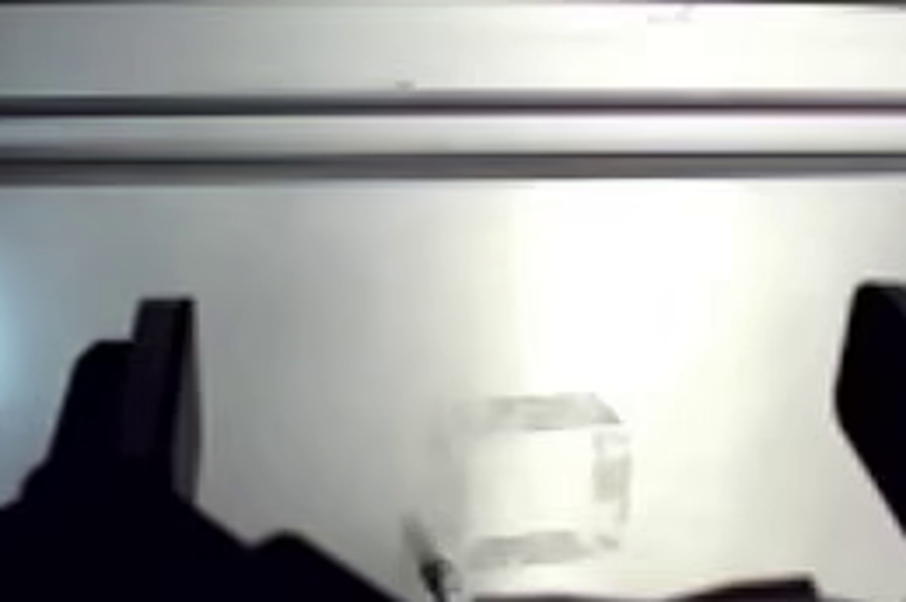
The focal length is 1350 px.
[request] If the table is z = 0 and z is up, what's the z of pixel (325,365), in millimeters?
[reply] Its height is 0 millimetres.
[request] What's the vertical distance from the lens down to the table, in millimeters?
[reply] It's 536 millimetres up.
